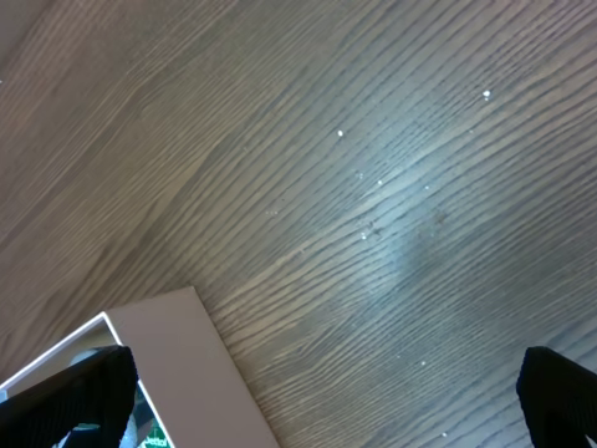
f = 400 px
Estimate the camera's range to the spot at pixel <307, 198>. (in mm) About 346 millimeters
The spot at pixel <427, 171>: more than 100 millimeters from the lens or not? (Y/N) Y
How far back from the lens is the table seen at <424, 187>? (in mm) About 310 millimeters
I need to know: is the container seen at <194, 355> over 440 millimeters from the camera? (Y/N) N
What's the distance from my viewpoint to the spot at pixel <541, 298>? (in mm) About 282 millimeters
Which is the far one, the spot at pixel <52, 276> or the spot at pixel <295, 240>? The spot at pixel <52, 276>
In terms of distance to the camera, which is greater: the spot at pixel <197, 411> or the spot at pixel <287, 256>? The spot at pixel <287, 256>
